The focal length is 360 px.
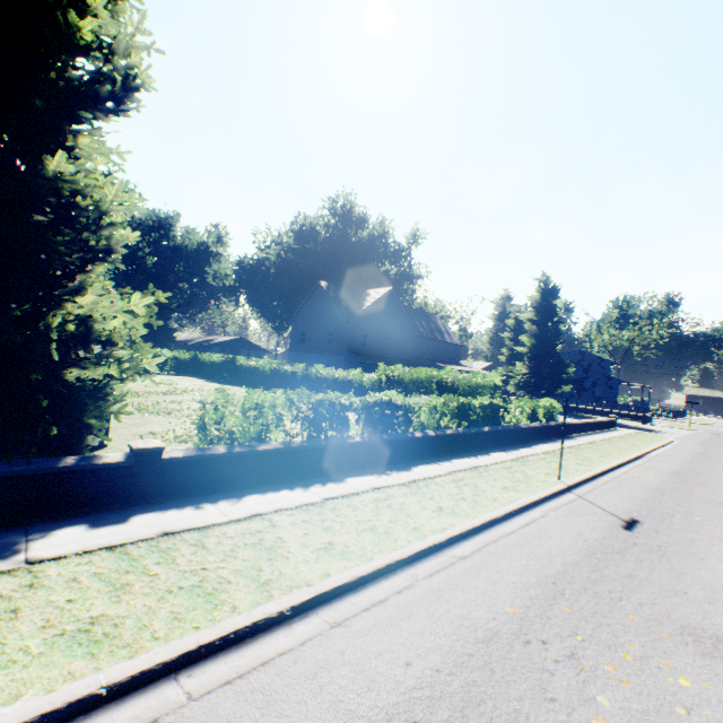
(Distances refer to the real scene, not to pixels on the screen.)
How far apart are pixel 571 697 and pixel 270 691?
2.49m

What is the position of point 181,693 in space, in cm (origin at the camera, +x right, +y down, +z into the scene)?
(-136, 251, 274)

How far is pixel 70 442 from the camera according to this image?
18.5 ft

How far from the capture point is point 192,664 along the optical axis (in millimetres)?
2994

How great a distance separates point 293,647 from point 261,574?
102 cm

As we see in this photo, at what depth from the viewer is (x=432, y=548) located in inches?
209

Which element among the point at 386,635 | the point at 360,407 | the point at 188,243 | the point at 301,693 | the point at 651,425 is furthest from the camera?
the point at 188,243

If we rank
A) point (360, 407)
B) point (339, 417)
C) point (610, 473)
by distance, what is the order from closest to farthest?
1. point (339, 417)
2. point (360, 407)
3. point (610, 473)

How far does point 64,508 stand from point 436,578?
5.24 meters

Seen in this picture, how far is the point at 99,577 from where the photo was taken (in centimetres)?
379

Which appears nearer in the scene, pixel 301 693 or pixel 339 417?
pixel 301 693

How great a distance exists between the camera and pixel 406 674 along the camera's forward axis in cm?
310

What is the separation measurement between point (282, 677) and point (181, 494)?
13.3 feet

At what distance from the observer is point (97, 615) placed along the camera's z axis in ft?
10.7

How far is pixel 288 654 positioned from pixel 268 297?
53.2m

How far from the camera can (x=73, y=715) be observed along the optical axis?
248cm

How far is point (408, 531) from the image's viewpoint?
5648 mm

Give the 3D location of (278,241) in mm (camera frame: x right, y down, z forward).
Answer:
(-13451, -19490, 58562)

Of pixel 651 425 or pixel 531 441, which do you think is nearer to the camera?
pixel 531 441

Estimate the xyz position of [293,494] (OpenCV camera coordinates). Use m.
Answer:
(-1.27, 2.47, 6.74)

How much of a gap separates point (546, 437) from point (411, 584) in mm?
15370

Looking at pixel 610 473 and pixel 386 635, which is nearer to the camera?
pixel 386 635

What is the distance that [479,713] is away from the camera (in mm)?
2811
